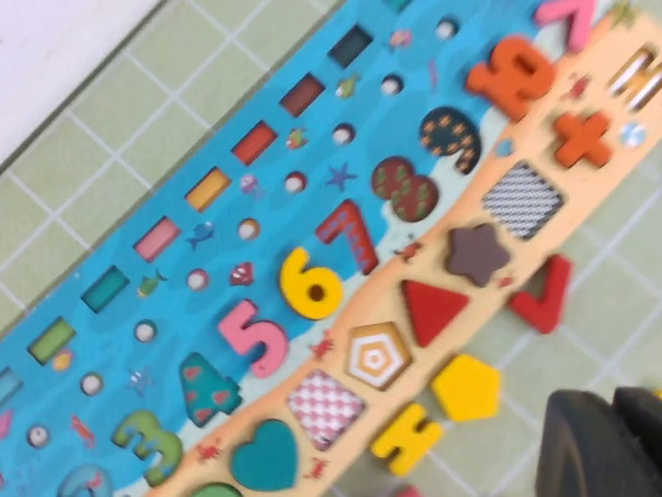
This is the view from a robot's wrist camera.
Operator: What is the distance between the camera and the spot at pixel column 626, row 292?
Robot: 16.8 in.
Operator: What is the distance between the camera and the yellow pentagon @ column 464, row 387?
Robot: 15.9 in.
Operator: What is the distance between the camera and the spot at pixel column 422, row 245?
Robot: 17.0 in.
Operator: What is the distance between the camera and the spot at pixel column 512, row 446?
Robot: 16.0 in.
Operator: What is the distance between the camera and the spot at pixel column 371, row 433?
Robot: 16.1 in.
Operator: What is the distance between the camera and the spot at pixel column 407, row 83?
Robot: 17.9 in.
